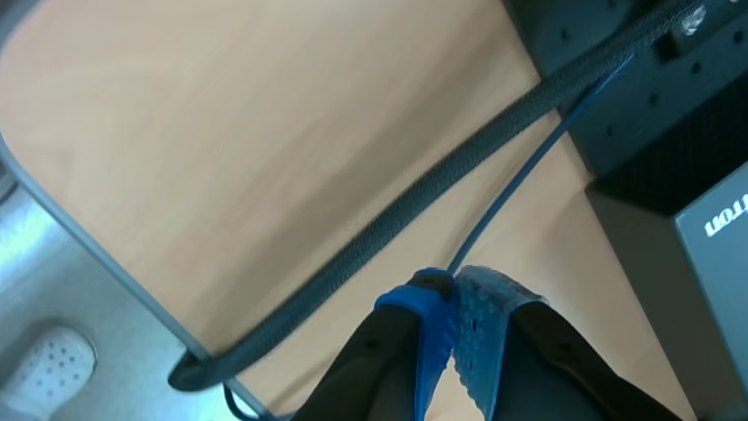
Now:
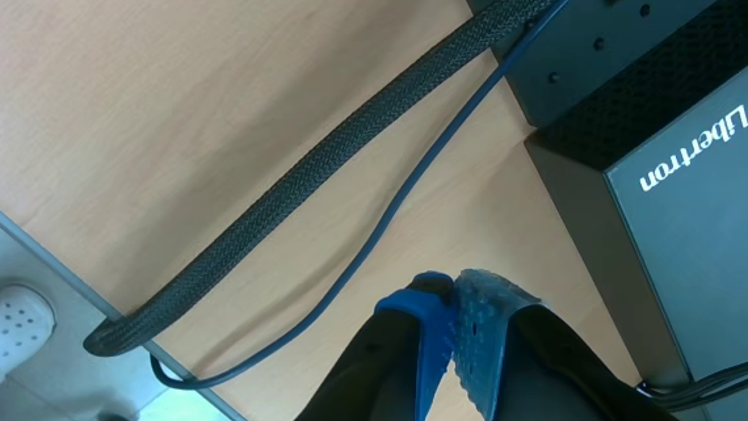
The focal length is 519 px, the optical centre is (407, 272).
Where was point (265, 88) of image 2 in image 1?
[351, 143]
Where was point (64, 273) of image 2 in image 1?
[160, 313]
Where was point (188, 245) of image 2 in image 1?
[273, 288]
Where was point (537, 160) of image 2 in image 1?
[598, 207]
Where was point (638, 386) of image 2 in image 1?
out of view
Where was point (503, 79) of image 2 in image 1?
[566, 133]
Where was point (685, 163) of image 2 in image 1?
[747, 209]
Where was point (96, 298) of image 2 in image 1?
[187, 337]
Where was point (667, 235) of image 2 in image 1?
[731, 277]
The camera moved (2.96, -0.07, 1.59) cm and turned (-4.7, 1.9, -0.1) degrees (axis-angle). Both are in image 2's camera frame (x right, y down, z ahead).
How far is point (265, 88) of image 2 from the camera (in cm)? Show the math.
Match in image 1: (351, 143)
Lens distortion: small
Corrected for the turn = (351, 143) rotated by (4.7, -1.9, 0.1) degrees = (332, 96)
Parallax in x = 332 - 265 = 67 px
Pixels from centre = 332 - 407 = -75 px
Depth = (focal length * move right - pixels from centre * move ahead) / parallax = (519 * 2.96 - (-75) * 1.59) / 67 = (1536.24 - (-119.25)) / 67 = 1655.49 / 67 = 24.7 cm
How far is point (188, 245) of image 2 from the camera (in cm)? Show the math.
Match in image 1: (273, 288)
Lens distortion: small
Corrected for the turn = (273, 288) rotated by (4.7, -1.9, 0.1) degrees = (254, 245)
Parallax in x = 254 - 188 = 66 px
Pixels from centre = 254 - 407 = -153 px
Depth = (focal length * move right - pixels from centre * move ahead) / parallax = (519 * 2.96 - (-153) * 1.59) / 66 = (1536.24 - (-243.27)) / 66 = 1779.51 / 66 = 27.0 cm
